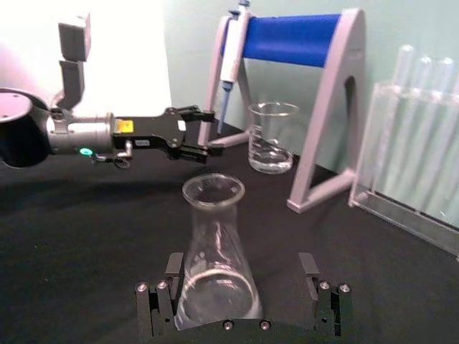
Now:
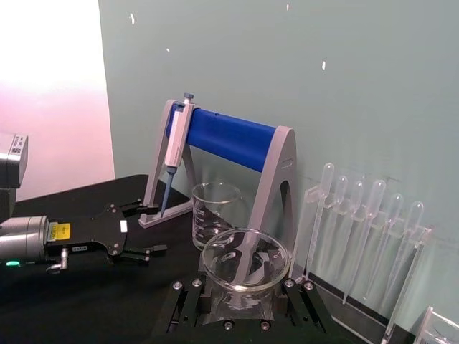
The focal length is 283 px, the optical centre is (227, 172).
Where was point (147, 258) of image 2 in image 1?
[205, 153]
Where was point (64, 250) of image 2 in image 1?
[129, 142]
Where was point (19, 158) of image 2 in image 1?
[83, 26]
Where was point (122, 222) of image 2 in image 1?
[180, 122]
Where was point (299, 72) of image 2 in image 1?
out of view
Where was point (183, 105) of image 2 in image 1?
[239, 13]
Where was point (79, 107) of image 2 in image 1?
[138, 53]
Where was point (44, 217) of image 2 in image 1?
[110, 113]
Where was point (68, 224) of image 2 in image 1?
[131, 121]
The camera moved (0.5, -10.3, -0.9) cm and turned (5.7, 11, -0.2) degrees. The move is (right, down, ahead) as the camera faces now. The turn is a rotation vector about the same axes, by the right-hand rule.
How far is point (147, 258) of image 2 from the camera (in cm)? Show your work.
In image 1: (205, 153)
Lens distortion: small
Corrected for the turn = (205, 153) rotated by (-5.7, -11, 0.2) degrees = (149, 181)
Parallax in y = 181 - 258 = -77 px
Pixels from centre = 181 - 172 = 9 px
Depth = (focal length * move down - pixels from centre * move ahead) / parallax = (283 * (-10.3) - 9 * (-0.9)) / (-77) = (-2914.9 - (-8.1)) / (-77) = -2906.8 / (-77) = 37.8 cm
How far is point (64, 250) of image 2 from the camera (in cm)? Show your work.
In image 1: (129, 142)
Lens distortion: small
Corrected for the turn = (129, 142) rotated by (-5.7, -11, 0.2) degrees = (64, 168)
Parallax in y = 168 - 250 = -82 px
Pixels from centre = 168 - 172 = -4 px
Depth = (focal length * move down - pixels from centre * move ahead) / parallax = (283 * (-10.3) - (-4) * (-0.9)) / (-82) = (-2914.9 - 3.6) / (-82) = -2918.5 / (-82) = 35.6 cm
